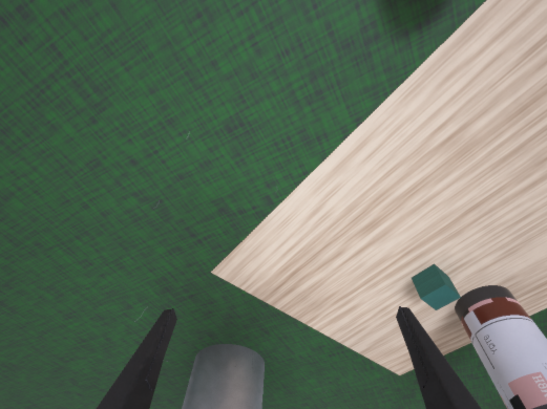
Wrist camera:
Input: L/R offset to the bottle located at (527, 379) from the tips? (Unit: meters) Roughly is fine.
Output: The horizontal offset in the image from the tool tip to the bottle located at (527, 379) is 0.19 m to the right.
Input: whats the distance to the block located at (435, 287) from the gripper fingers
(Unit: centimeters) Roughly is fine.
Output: The distance from the fingertips to the block located at (435, 287) is 19 cm.
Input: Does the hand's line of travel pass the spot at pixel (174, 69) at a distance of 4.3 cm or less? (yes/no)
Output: no
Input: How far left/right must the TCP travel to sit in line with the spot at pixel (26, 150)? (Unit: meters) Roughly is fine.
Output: The left/right gap between the gripper fingers and the spot at pixel (26, 150) measures 0.19 m to the left.
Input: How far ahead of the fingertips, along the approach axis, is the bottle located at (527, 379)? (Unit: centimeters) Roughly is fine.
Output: Along the gripper's pointing direction, the bottle located at (527, 379) lies ahead of the fingertips by 4 cm.
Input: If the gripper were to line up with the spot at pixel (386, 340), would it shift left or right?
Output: Relative to my fingers, the spot at pixel (386, 340) is on my right.
